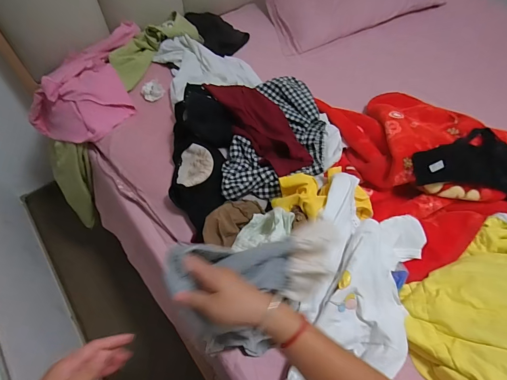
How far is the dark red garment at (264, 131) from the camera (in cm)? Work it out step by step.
Edges: (205, 85), (311, 164)
Real span ≈ 32.6 cm
Apparent span = √((311 − 205)² + (164 − 85)²) = 132 px
Focal length ≈ 320 px
Depth = focal length × real span / apparent span = 320 × 32.6 / 132 = 79.0 cm
